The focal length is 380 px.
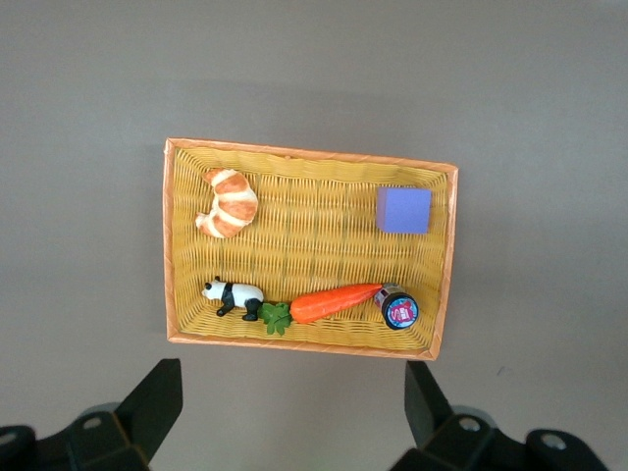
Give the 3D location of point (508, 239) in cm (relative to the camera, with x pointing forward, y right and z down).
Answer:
(60.0, 30.4, 0.0)

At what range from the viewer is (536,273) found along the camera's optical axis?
61.0 centimetres

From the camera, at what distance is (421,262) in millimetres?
577

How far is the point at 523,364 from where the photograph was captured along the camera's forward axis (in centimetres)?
63.5

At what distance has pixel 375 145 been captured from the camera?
56.9 centimetres

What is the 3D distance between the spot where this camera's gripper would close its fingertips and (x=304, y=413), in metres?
0.523

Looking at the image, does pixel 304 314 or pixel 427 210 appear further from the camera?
pixel 304 314

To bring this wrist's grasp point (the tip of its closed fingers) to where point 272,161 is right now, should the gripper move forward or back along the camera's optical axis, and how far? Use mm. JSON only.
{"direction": "forward", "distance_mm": 360}

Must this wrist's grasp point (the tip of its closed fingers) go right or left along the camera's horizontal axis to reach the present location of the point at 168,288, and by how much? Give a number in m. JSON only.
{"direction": "left", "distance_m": 0.197}

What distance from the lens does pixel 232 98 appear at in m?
0.550

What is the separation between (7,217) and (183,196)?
277mm

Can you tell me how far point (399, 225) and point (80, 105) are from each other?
0.486 m

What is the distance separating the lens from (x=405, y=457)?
0.281 ft

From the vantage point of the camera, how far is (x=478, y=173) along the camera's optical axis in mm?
581

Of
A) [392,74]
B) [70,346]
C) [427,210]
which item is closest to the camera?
[427,210]

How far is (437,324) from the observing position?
54.5 centimetres

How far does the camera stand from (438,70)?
1.818ft

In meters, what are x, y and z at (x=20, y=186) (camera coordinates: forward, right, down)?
(0.558, -0.440, -0.078)

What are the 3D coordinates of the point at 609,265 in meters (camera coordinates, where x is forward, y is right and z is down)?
(0.613, 0.476, 0.042)

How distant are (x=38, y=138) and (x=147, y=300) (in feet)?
0.929

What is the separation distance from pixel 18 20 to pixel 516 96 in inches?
28.23

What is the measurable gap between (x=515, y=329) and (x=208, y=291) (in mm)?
497

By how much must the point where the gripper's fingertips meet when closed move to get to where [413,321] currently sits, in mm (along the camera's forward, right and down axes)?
(354, 142, 49)

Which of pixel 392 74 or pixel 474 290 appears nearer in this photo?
pixel 392 74

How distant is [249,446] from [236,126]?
52.5 centimetres

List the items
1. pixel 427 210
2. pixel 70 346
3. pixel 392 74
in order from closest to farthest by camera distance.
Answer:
pixel 427 210, pixel 392 74, pixel 70 346

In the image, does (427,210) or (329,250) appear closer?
(427,210)
